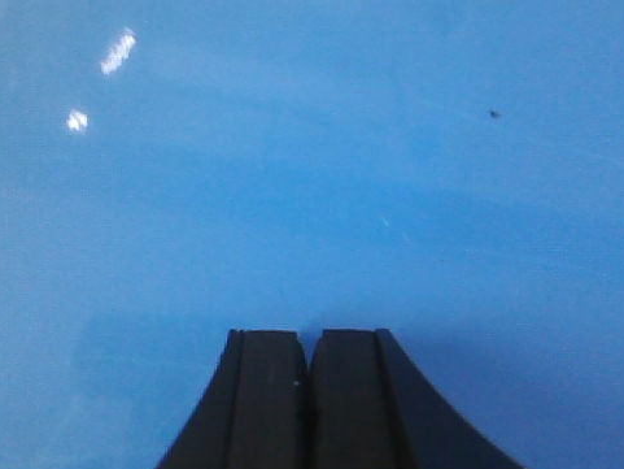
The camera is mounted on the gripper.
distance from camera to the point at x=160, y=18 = 12.6 centimetres
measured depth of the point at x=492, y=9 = 13.0 centimetres
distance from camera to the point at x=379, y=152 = 13.1 centimetres
